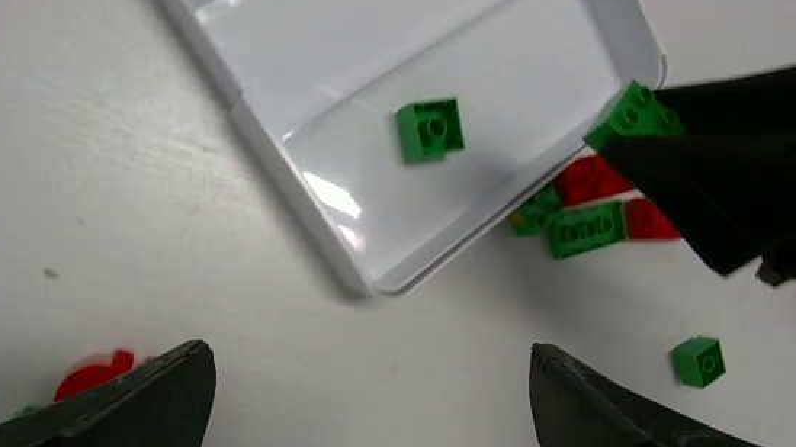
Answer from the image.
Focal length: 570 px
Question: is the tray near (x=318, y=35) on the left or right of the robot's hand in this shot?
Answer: left

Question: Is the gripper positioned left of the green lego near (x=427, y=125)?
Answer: yes

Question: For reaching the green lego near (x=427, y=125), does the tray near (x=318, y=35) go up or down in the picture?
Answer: down

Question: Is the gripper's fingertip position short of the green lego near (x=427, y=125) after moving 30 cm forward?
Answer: no

